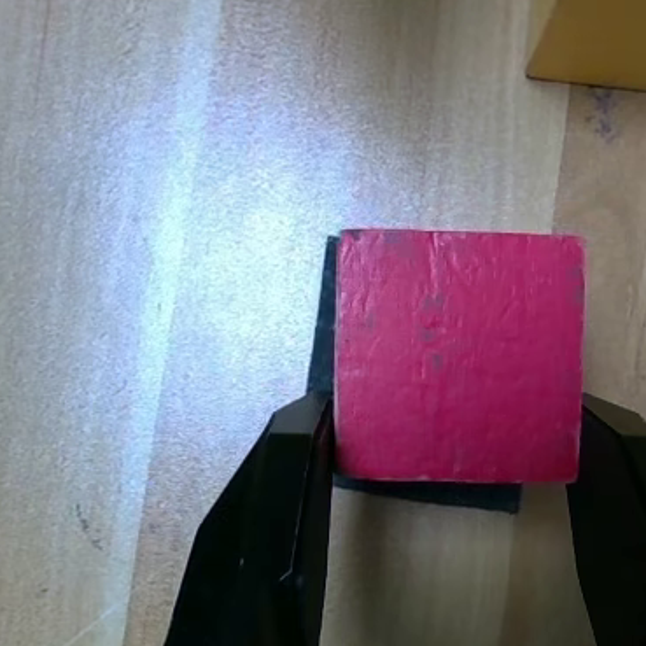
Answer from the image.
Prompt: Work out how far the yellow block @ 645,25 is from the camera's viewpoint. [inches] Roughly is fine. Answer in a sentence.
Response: Along the camera's viewing axis, the yellow block @ 645,25 is 5 in out.

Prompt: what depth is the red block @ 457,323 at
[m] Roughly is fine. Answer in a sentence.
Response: The camera sees the red block @ 457,323 at a depth of 0.12 m.

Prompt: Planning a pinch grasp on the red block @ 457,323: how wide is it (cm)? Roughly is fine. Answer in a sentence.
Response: The real-world width of the red block @ 457,323 is close to 4 cm.

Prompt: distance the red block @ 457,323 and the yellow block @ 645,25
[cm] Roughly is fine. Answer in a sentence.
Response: A straight line from the red block @ 457,323 to the yellow block @ 645,25 would be 7 cm long.

